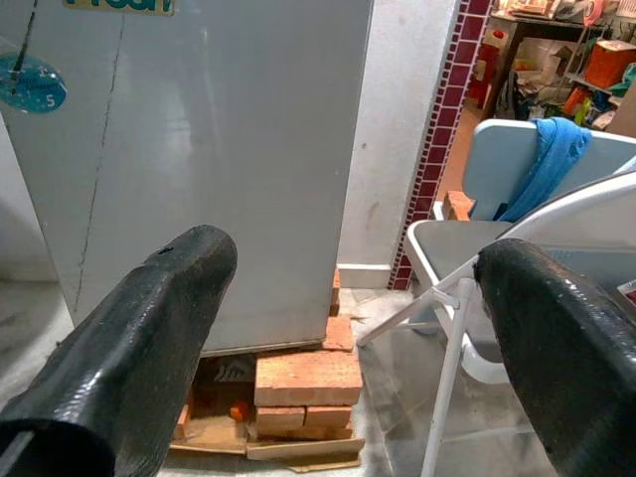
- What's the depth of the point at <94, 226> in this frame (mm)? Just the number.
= 583
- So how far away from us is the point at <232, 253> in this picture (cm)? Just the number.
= 10.5
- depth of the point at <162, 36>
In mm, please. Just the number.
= 465
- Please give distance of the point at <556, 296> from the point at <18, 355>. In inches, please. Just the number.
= 48.7
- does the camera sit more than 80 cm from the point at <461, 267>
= Nope
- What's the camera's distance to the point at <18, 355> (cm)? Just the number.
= 98.9
